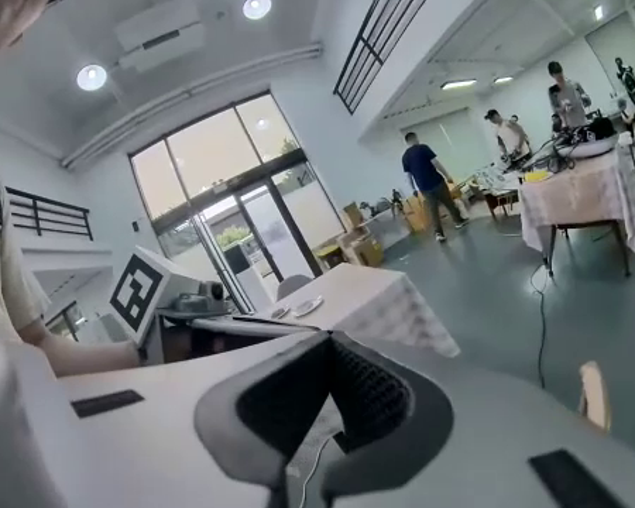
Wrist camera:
Prompt: I need to know which is nearer the camera, point 505,249 or point 409,51. Reply in plain English.
Response: Should be point 505,249.

Prompt: Depth estimate for point 416,243, please. [feet] Reply in plain English.
Response: That's 11.6 feet.

Prompt: Is point 354,129 set back farther from the camera than point 398,302? Write 1 for yes and 0 for no.
Response: 1

Prompt: So how far away from us is point 302,216 in this picture? [feet] Reply in plain English.
Response: That's 14.0 feet.

Prompt: i need the depth for point 306,105
[feet] Reply in plain English.
Response: Looks like 12.8 feet.

